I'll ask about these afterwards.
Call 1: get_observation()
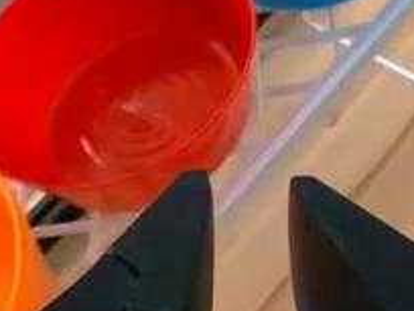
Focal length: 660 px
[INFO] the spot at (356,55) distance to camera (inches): 10.5
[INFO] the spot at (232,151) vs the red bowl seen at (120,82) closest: spot at (232,151)
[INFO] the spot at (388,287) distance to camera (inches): 2.8
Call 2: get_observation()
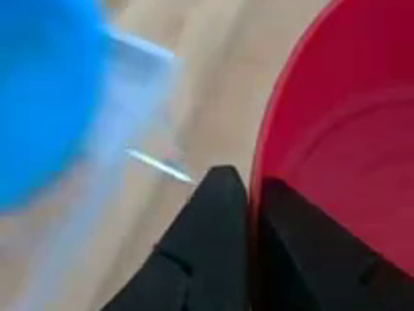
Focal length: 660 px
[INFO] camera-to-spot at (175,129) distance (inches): 16.9
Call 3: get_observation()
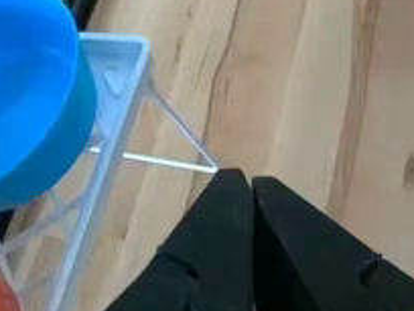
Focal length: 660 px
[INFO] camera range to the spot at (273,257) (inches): 3.4
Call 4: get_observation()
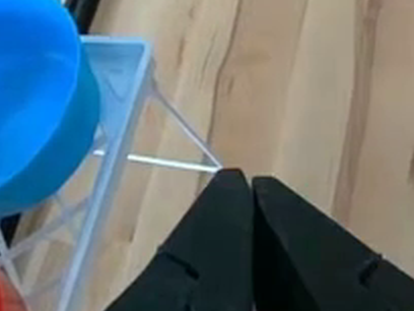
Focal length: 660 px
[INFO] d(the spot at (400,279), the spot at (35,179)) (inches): 9.4
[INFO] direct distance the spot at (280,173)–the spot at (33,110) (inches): 7.0
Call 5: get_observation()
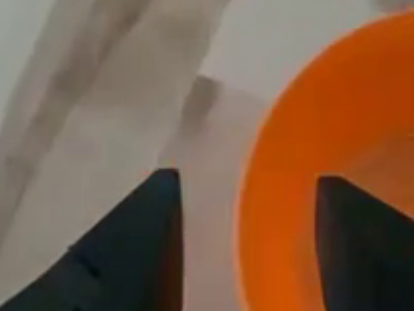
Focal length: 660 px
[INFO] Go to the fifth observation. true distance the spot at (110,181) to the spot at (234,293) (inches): 1.9
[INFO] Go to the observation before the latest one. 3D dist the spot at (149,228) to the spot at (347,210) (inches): 5.4
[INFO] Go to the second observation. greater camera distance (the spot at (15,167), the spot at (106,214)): spot at (106,214)
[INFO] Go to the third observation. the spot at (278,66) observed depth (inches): 18.9
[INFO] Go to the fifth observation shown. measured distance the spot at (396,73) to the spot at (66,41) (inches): 4.2
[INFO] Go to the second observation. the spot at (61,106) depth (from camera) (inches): 10.6
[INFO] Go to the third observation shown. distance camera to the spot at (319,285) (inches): 2.8
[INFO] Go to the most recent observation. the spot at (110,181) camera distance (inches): 7.9
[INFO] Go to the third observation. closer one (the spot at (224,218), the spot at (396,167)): spot at (224,218)
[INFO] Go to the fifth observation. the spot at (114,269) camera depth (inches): 2.9
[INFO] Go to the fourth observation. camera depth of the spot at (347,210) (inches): 16.6
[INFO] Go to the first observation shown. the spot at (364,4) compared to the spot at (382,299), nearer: spot at (382,299)
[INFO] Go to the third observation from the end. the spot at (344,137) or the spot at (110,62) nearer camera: spot at (110,62)
